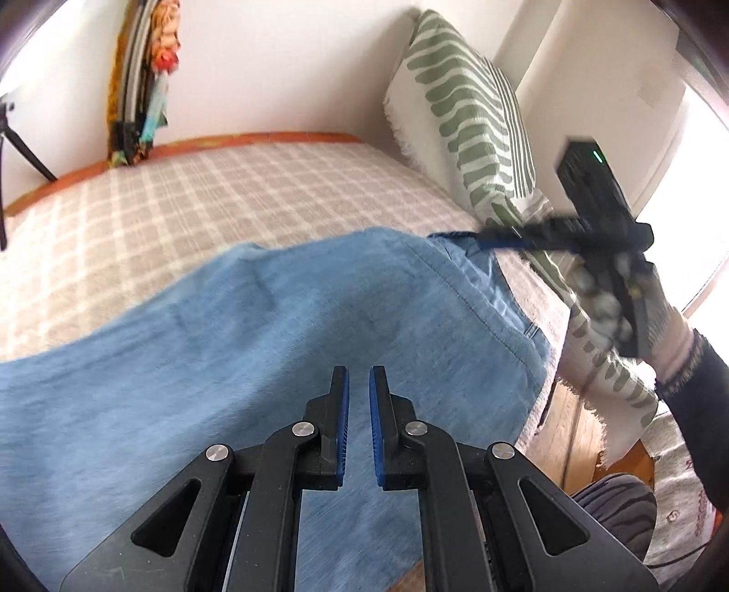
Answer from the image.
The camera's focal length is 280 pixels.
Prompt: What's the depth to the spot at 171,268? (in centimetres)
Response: Around 19.6 centimetres.

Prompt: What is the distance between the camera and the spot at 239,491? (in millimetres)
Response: Around 62 millimetres.

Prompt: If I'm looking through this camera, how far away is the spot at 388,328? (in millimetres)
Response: Around 205 millimetres.

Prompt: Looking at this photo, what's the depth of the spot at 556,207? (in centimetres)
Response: Around 83.0 centimetres.

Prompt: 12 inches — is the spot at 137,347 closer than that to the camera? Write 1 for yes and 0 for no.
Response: 1

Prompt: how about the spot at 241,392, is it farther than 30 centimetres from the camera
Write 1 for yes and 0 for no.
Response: 0

